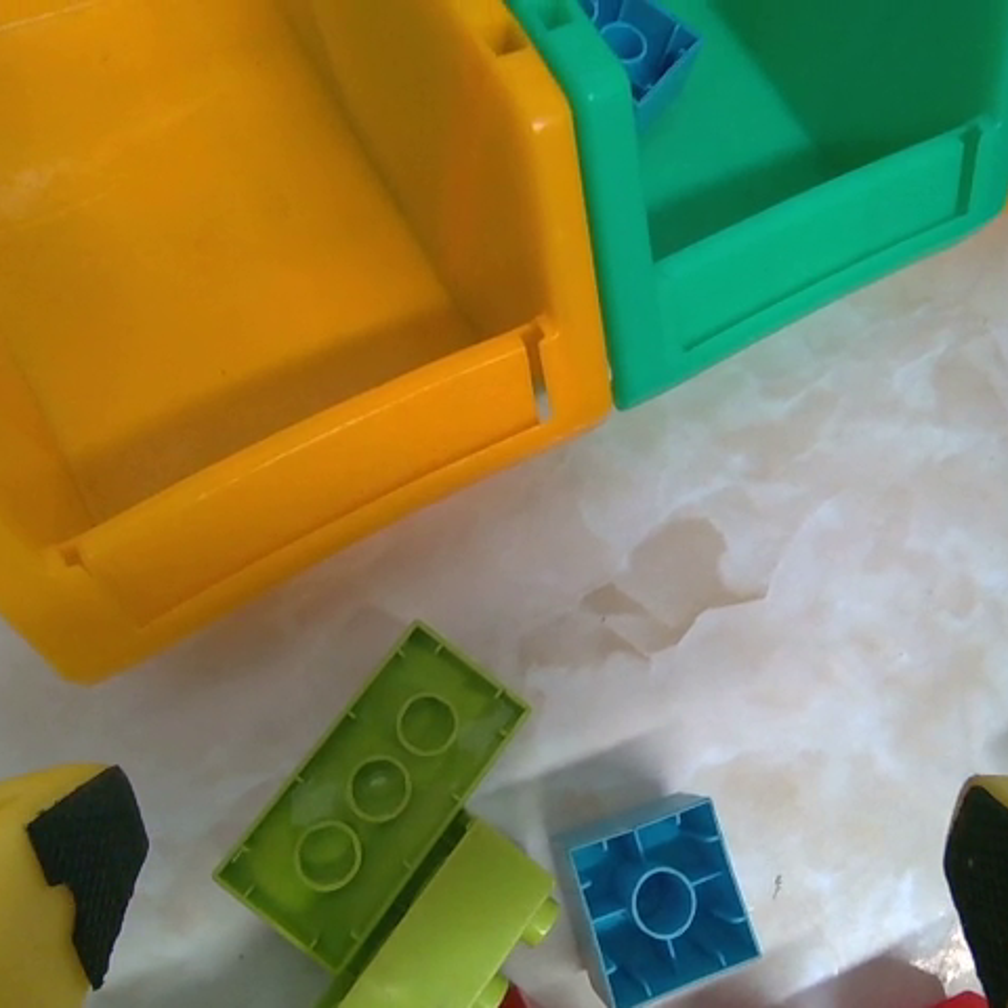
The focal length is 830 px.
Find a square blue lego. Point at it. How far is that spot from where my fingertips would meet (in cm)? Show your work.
Where the fingertips would meet: at (541, 812), depth ≈ 9.4 cm
Square blue lego: at (654, 891), depth ≈ 16.7 cm
Ahead = object depth - fingertip depth = 16.7 - 9.4 = 7.3 cm
Right of the fingertips ≈ 2.4 cm
Down from the fingertips ≈ 4.3 cm
Distance = √(ahead² + right² + down²) = √(7.3² + 2.4² + 4.3²) = 8.8 cm
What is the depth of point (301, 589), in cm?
18.9
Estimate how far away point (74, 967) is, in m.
0.08
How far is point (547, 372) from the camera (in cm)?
16.6
